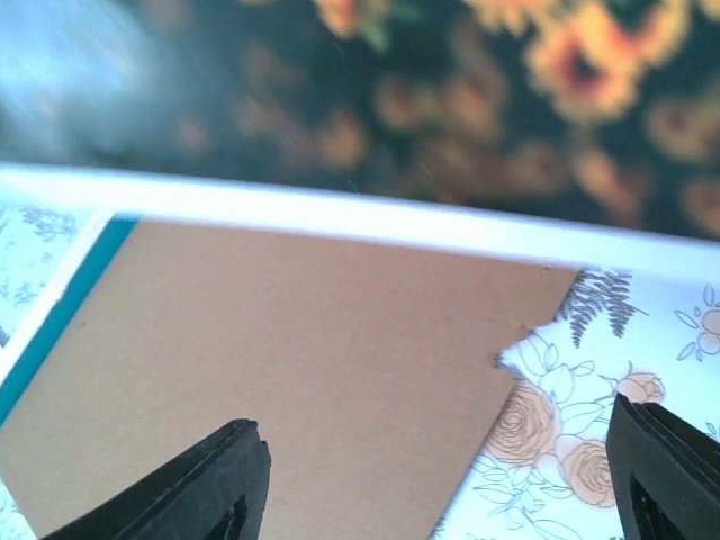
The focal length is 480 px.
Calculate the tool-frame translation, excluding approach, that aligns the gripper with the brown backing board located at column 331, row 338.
left: 60 millimeters / down: 77 millimeters
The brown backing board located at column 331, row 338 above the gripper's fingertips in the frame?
yes
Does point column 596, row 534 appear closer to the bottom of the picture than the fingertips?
yes
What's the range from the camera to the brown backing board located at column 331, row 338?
271 millimeters
